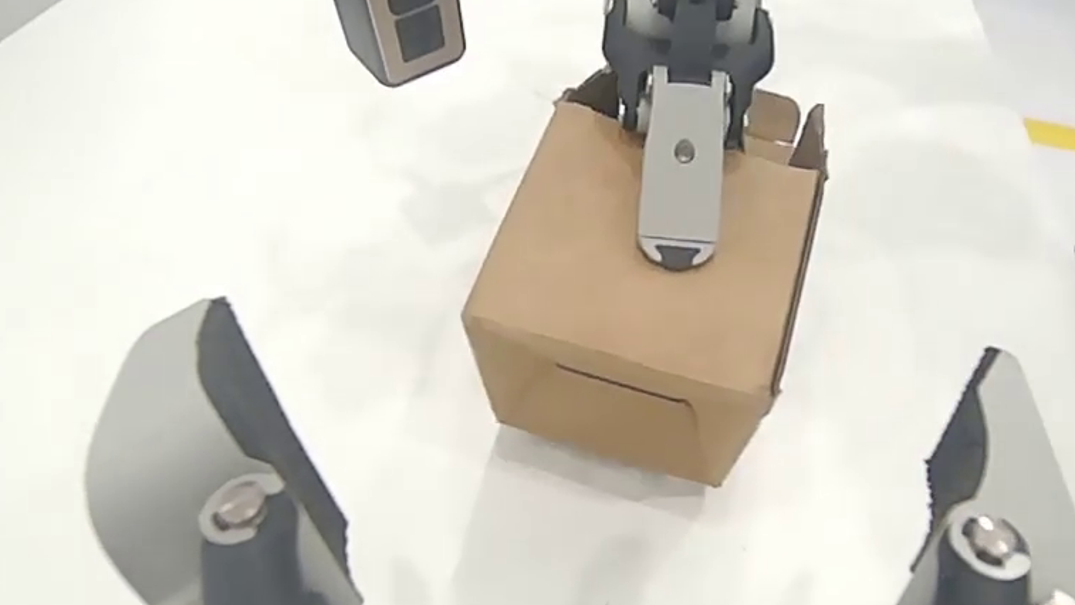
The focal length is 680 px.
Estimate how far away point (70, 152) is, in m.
0.306
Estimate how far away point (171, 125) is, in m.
0.327
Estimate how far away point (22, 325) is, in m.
0.244
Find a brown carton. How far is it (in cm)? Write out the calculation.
Location: (604, 352)
Opposite edges: (499, 229), (796, 303)
Apparent size = sqrt((796 - 499)^2 + (303 - 229)^2) = 306 px
Actual size: about 8.2 cm
Distance = focal length * actual size / apparent size = 680 * 8.2 / 306 = 18.2 cm
